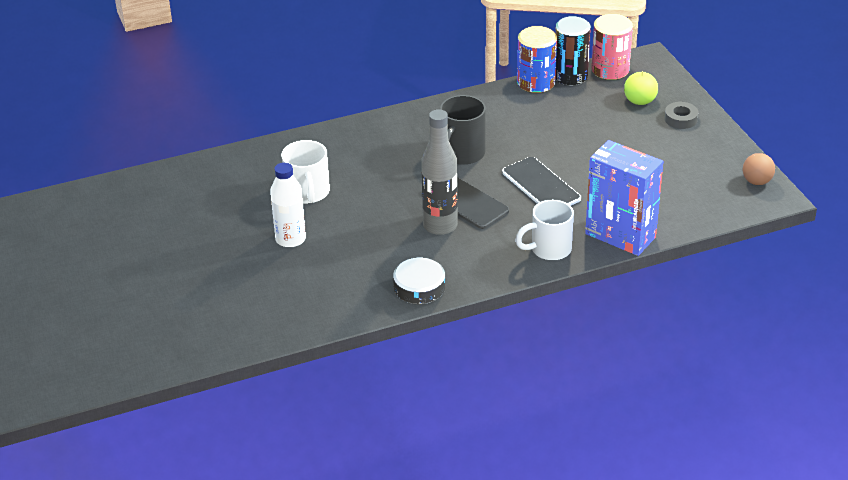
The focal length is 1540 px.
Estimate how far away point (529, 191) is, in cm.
273.1
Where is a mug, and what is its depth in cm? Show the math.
Position in the image: (466, 127)
Opposite edges: (459, 95), (476, 161)
Span in the image = √((476 − 459)² + (161 − 95)²) = 68 px
True span ≈ 12.5 cm
Distance = focal length × true span / span in the image = 1540 × 12.5 / 68 = 283.1 cm
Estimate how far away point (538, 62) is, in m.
2.930
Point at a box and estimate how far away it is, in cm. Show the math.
Position in the image: (623, 197)
Opposite edges: (618, 247), (627, 148)
Span in the image = √((627 − 618)² + (247 − 148)²) = 99 px
True span ≈ 17.6 cm
Distance = focal length × true span / span in the image = 1540 × 17.6 / 99 = 273.8 cm
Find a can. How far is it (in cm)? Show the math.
Position in the image: (419, 280)
Opposite edges: (393, 281), (444, 281)
Span in the image = 444 − 393 = 51 px
True span ≈ 8.3 cm
Distance = focal length × true span / span in the image = 1540 × 8.3 / 51 = 250.6 cm
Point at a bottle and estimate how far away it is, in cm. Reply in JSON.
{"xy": [287, 207], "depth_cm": 258.3}
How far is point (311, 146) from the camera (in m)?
2.744
